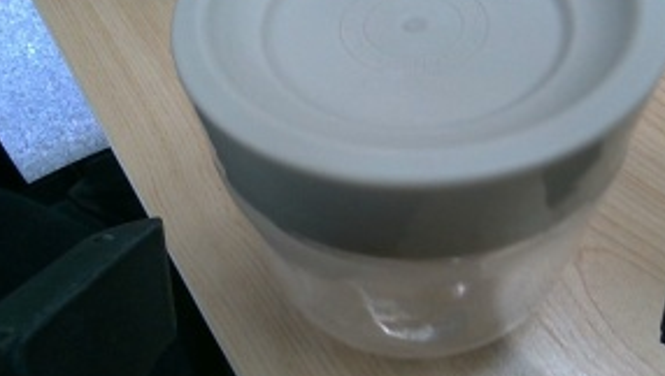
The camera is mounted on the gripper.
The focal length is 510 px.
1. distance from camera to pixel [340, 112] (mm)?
78 millimeters
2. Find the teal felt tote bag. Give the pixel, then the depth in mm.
Not found
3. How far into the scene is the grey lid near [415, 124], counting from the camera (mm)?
75 millimeters
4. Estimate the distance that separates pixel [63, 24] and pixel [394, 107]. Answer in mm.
218 millimeters
